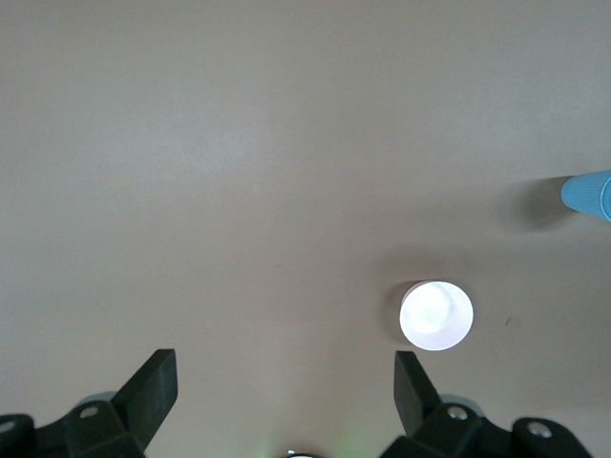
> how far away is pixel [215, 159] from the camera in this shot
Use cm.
Around 60.8 cm
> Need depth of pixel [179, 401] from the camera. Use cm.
Around 68.2 cm
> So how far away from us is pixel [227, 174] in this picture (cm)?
Around 61.1 cm
